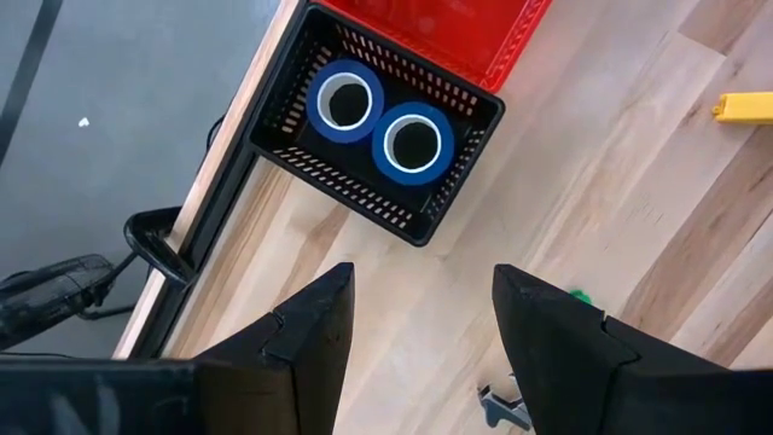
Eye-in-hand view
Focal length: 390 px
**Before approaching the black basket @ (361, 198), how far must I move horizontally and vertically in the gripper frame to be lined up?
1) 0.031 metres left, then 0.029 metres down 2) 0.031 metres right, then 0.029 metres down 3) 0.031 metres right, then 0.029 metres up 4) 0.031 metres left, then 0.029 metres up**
1) 0.031 metres left, then 0.029 metres down

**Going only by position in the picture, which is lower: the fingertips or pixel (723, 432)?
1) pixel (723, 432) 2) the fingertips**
1) pixel (723, 432)

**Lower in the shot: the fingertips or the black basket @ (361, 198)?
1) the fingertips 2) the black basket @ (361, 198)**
1) the fingertips

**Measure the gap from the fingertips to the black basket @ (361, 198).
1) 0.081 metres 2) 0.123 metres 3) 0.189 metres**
3) 0.189 metres

